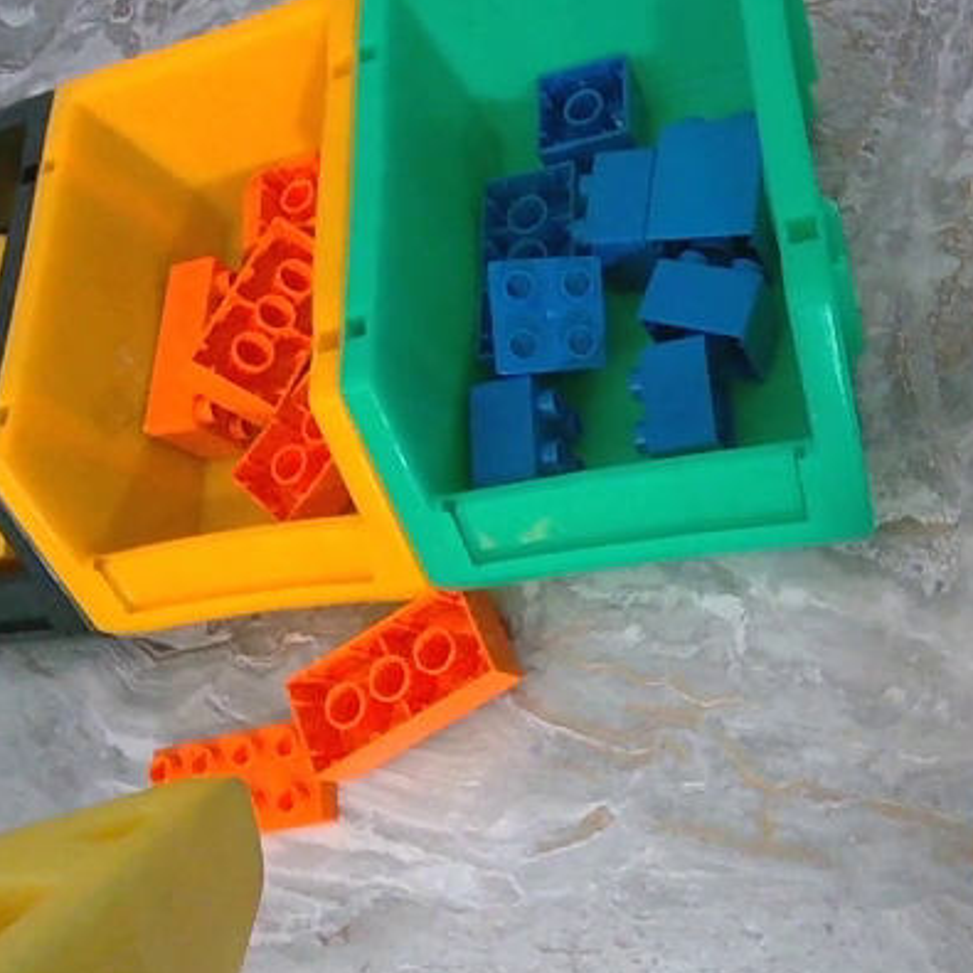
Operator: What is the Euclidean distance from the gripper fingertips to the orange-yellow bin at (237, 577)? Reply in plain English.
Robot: The orange-yellow bin at (237, 577) is located 21.9 cm from the end effector's fingertips.
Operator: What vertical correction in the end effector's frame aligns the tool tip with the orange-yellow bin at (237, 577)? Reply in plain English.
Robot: The TCP, moving up or down in the gripper's frame to center on the orange-yellow bin at (237, 577), needs to go 8.1 cm down.
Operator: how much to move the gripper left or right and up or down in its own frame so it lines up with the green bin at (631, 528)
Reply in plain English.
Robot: Aligning the claw with the green bin at (631, 528) in the gripper's frame takes 0.5 cm right and 5.0 cm down.
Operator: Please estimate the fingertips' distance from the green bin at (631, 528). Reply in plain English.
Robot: The green bin at (631, 528) sits 15.4 cm from the gripper's fingertips.
